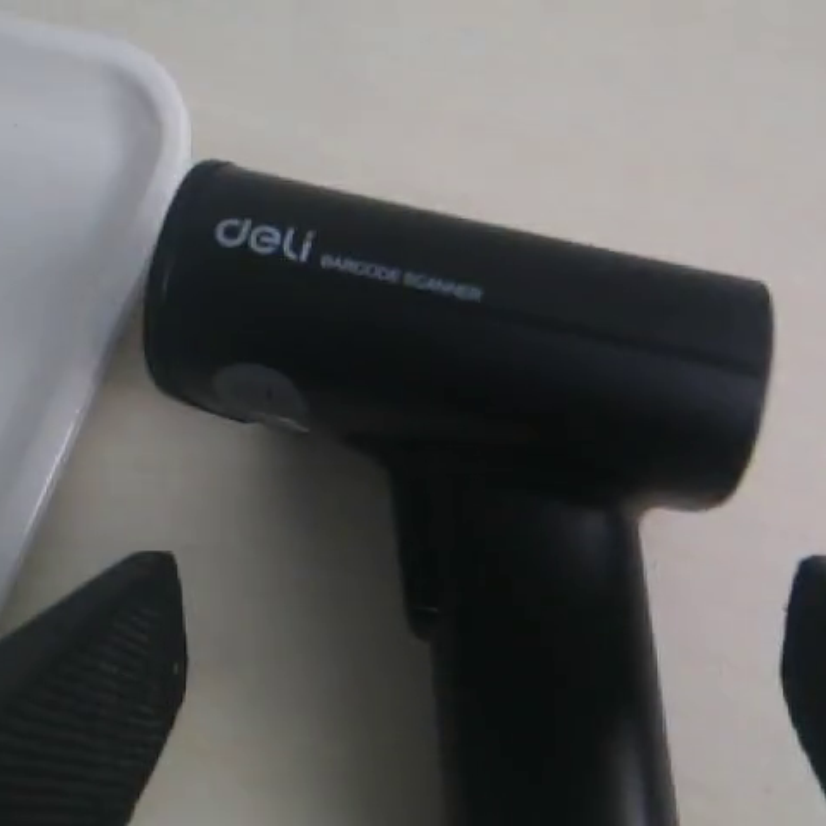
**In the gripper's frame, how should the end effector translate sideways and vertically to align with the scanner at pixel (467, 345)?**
You'd move 0.2 cm left and 3.1 cm up.

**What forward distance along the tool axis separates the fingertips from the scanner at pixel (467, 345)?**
The scanner at pixel (467, 345) is 2.4 cm ahead.

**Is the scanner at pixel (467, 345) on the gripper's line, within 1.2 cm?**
no

